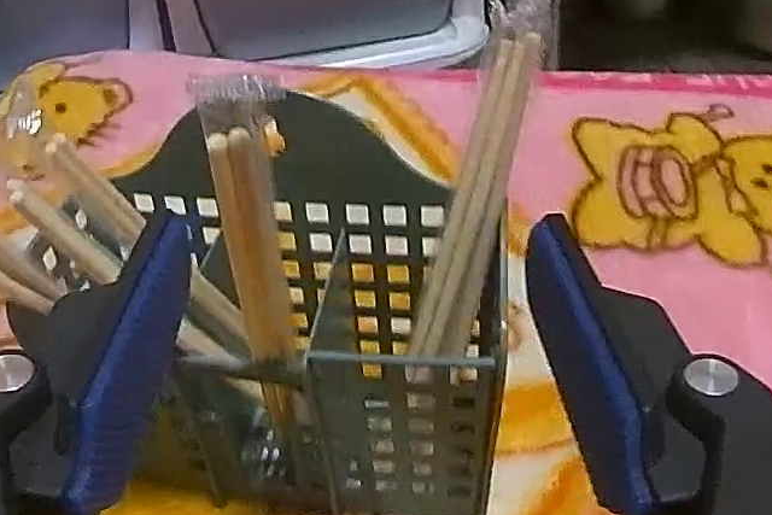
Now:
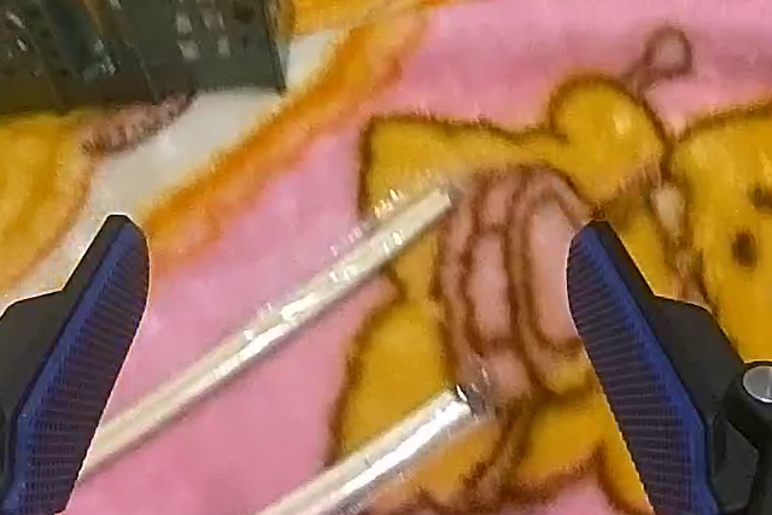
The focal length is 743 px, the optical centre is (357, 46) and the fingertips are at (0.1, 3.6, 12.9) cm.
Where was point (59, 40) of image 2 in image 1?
[232, 451]
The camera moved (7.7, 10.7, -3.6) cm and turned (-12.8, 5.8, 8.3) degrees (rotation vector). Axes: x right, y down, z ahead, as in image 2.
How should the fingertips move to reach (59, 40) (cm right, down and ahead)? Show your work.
In image 1: (232, 451)
Lens distortion: too large to triangulate
Depth by eye ≈ 31.2 cm
Right of the camera ≈ -13.2 cm
Down from the camera ≈ -0.3 cm
From the fingertips = (right, down, depth) − fingertips = (-13.2, -0.3, 31.2) − (0.1, 3.6, 12.9) = (-13.3, -3.9, 18.3) cm
Between the fingers? no
